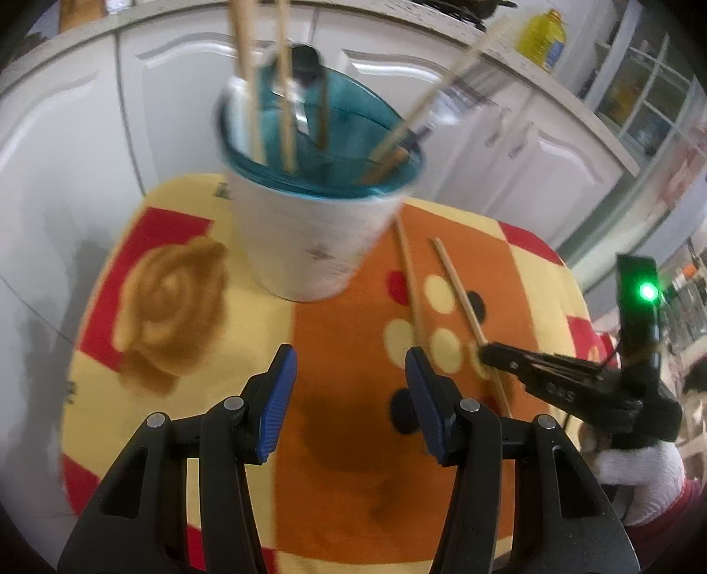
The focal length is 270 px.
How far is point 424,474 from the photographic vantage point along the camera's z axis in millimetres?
155

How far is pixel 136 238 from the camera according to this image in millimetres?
200

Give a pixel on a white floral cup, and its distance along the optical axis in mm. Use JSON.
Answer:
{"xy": [309, 247], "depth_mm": 143}

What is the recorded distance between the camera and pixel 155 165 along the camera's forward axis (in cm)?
53.4

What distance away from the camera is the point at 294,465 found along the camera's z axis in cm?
14.4

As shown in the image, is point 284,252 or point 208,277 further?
point 208,277

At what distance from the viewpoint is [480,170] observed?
551 millimetres

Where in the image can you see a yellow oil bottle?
(541,38)

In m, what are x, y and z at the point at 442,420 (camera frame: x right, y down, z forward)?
(0.028, 0.039, 0.071)

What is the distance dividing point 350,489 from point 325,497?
1.7cm

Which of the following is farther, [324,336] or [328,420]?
[324,336]

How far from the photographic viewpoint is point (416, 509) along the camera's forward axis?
0.14 meters

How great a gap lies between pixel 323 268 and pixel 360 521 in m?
0.17

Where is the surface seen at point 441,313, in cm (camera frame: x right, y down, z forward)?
(8.2, 2.2, 23.3)

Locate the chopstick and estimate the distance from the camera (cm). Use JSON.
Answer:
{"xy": [459, 290], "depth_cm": 25.2}

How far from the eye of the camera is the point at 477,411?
7.1cm

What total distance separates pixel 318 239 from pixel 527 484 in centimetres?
13.5

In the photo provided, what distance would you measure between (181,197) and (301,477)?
28.2cm

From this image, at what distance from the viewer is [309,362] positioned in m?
0.18

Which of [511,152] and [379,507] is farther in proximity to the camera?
[511,152]

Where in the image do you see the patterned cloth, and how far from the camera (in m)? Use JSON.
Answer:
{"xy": [344, 442], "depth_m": 0.159}
